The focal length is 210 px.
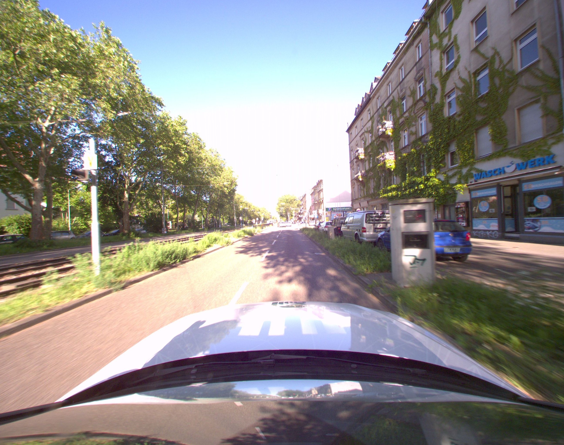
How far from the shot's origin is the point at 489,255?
7782mm

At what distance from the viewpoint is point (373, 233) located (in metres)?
10.5

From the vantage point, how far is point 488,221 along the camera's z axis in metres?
12.9

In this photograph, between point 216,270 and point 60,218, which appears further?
point 60,218

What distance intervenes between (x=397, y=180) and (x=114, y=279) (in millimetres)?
24866

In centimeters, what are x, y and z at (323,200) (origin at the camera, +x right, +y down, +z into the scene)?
(1174, -635, 6531)

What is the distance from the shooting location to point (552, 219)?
32.3 ft

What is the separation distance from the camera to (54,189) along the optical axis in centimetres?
2447

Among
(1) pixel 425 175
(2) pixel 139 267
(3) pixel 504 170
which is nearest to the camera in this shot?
(2) pixel 139 267

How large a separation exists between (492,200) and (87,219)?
5758 centimetres

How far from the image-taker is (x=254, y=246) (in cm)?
1319

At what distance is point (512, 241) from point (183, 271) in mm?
15299

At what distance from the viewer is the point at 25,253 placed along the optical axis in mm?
15380

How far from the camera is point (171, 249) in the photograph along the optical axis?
24.3 feet

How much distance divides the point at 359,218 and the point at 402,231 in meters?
7.80

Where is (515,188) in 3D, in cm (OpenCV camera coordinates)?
(1307, -186, 1202)

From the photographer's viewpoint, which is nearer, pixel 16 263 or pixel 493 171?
pixel 16 263

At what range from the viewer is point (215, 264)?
7740mm

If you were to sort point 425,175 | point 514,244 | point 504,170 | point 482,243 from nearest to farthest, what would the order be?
1. point 514,244
2. point 482,243
3. point 504,170
4. point 425,175

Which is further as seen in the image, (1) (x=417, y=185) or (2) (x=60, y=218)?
(2) (x=60, y=218)

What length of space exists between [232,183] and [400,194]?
123 ft

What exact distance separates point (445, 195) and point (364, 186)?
16.7m

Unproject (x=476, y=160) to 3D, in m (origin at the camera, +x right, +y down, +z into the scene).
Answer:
(12.14, -3.83, 13.44)
